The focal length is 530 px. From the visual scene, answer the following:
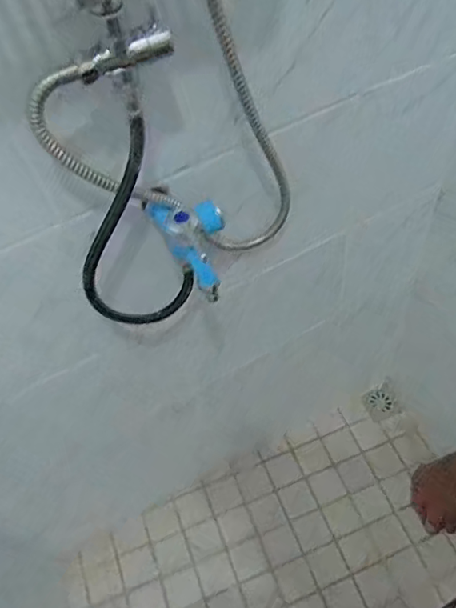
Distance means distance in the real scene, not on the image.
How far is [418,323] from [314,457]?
1.376ft

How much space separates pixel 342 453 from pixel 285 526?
0.20 m

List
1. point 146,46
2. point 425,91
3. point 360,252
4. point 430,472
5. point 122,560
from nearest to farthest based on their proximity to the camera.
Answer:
1. point 146,46
2. point 430,472
3. point 425,91
4. point 360,252
5. point 122,560

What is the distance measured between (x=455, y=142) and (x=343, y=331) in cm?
41.9

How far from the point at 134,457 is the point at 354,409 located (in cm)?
50.5

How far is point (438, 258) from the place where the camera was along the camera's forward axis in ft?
2.75

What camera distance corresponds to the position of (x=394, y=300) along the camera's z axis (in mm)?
933

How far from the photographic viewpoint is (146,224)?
66.5cm

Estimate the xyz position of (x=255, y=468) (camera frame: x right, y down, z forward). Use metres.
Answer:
(0.064, 0.375, 1.195)

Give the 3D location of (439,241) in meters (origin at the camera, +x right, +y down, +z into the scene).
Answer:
(0.334, -0.098, 0.820)

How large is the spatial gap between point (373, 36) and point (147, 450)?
0.90 metres

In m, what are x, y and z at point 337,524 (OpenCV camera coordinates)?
(0.242, 0.488, 1.145)

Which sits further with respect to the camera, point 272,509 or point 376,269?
point 272,509

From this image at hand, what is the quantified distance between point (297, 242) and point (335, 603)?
717 millimetres

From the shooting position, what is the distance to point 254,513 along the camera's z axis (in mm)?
1160

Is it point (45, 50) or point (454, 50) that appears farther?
point (454, 50)

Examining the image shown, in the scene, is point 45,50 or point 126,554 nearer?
point 45,50

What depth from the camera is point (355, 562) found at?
105.5cm

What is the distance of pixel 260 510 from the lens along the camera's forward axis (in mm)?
1162

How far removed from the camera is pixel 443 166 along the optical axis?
728 millimetres

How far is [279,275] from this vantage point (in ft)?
2.89

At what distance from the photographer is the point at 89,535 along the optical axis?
110.5 centimetres

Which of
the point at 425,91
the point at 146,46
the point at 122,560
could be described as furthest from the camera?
the point at 122,560
